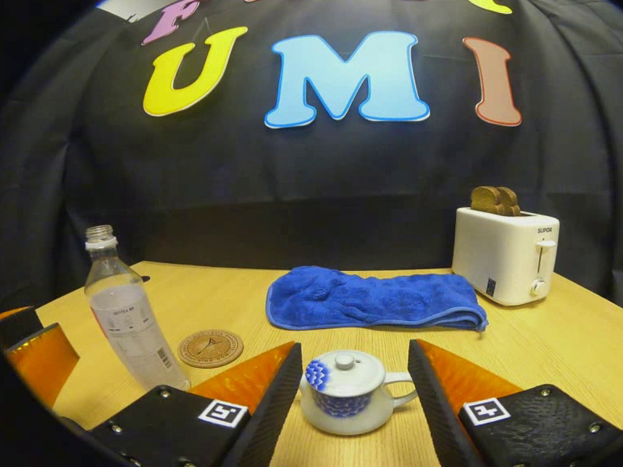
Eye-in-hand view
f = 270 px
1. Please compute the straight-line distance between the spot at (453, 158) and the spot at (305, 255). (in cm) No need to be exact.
44
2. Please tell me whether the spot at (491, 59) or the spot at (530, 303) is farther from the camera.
spot at (491, 59)
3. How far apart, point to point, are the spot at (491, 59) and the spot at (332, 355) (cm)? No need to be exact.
86
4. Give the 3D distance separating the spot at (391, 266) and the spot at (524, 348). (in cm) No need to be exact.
39
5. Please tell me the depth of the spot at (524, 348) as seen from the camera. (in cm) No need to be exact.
20
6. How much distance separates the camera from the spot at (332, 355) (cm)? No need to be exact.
18
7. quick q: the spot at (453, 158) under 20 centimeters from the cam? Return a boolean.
False
